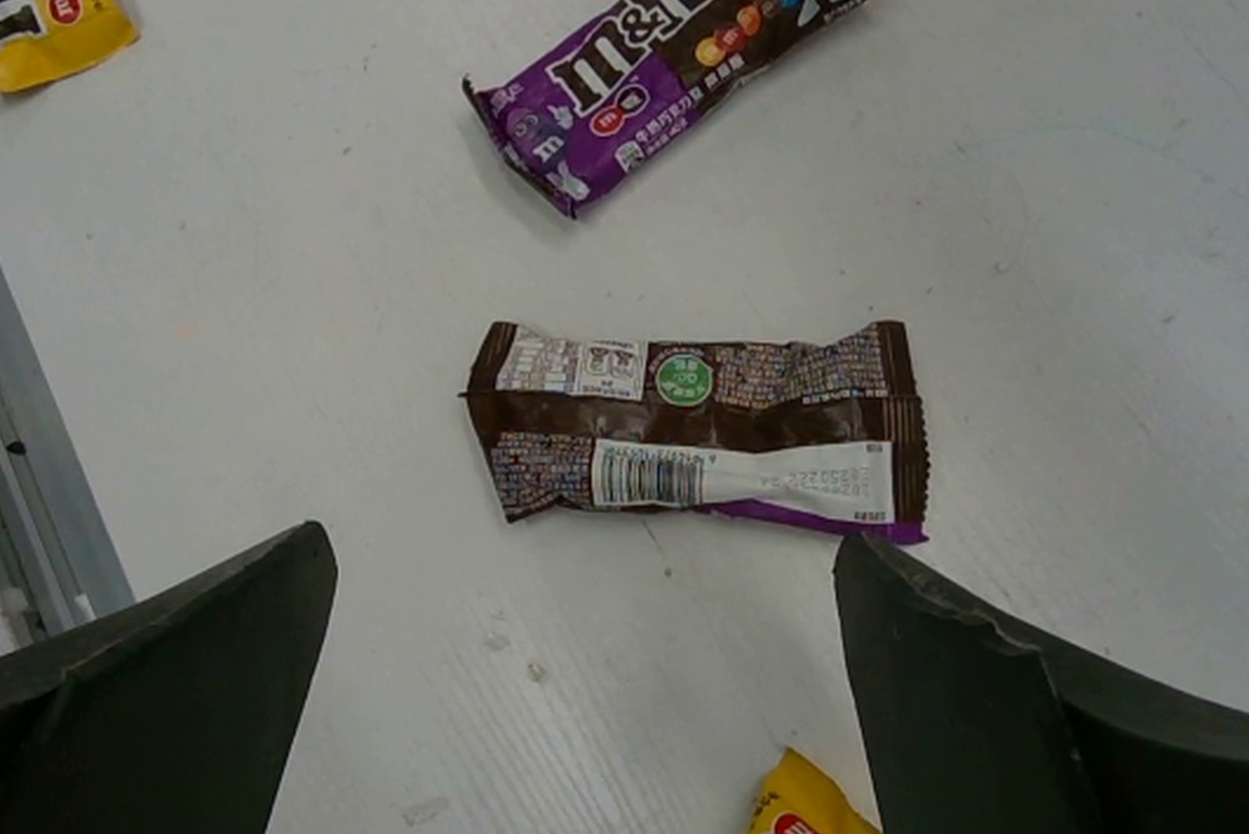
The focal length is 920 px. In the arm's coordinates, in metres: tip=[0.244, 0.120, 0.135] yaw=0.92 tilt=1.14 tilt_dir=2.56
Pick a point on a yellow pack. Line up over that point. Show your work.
Yellow pack: at (48, 19)
Going straight down, the gripper lands at: (667, 612)
Error right in the picture ≈ -0.228 m
Error up in the picture ≈ 0.216 m
Picture right, in the arm's axes = (cos(yaw), sin(yaw)) = (cos(0.92), sin(0.92)) = (0.606, 0.796)
Picture up, in the arm's axes = (-sin(yaw), cos(yaw)) = (-0.796, 0.606)
Move = error right × picture right + error up × picture up = -0.228 × (0.606, 0.796) + 0.216 × (-0.796, 0.606) = (-0.310, -0.051) m
Goal = tip + move = (0.244, 0.120) + (-0.310, -0.051) = (-0.066, 0.069) m
Distance to move = √((-0.310)² + (-0.051)²) = 0.314 m
Lined up already (within 0.02 m)? 0.314 ≥ 0.02, so no
